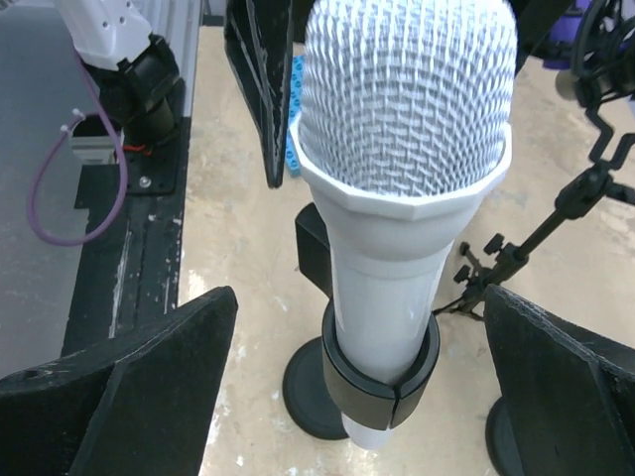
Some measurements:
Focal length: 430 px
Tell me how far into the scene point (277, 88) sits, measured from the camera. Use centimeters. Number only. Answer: 18.4
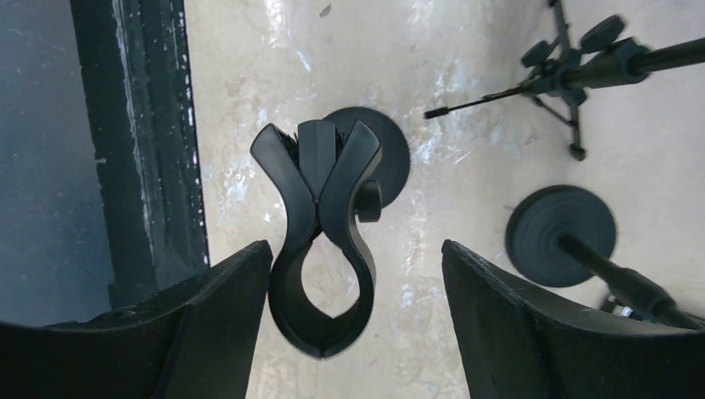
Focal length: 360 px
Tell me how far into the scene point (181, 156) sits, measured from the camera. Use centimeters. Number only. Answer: 38.4
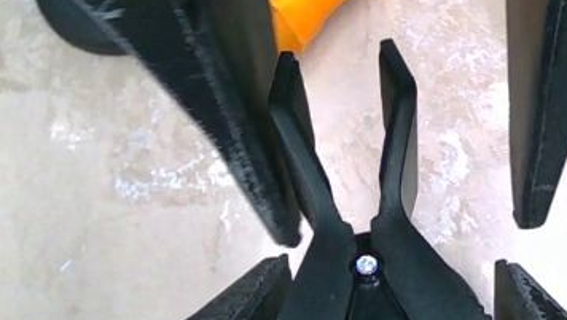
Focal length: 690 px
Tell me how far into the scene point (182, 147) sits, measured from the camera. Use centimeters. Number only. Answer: 45.7
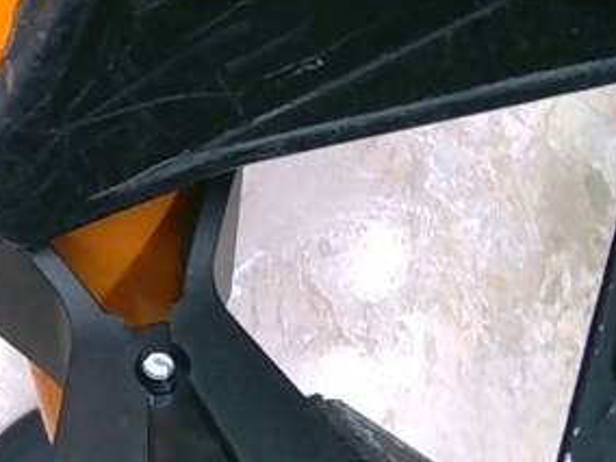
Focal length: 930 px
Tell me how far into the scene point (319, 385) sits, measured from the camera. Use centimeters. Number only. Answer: 42.3
